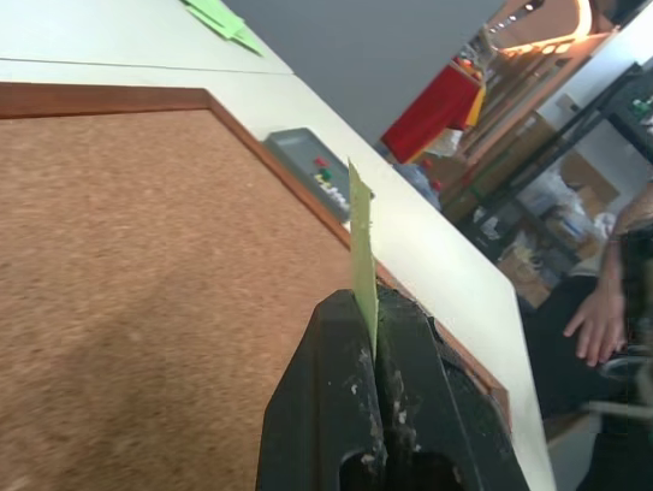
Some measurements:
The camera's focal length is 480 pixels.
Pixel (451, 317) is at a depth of 37.7 centimeters.
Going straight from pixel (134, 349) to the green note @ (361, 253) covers 9.1 centimeters.
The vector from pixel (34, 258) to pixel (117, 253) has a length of 2.9 centimeters.
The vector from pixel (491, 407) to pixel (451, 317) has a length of 32.4 centimeters.
